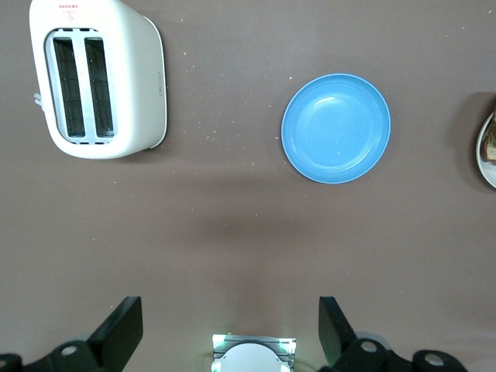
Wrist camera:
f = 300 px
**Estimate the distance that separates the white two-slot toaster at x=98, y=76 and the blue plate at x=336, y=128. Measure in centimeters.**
Looks like 40.4cm.

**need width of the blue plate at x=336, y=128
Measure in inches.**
7.9in

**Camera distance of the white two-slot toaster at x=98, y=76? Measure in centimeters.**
Somewhere near 42.2cm.

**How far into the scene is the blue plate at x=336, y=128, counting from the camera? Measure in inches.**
Approximately 22.0in.

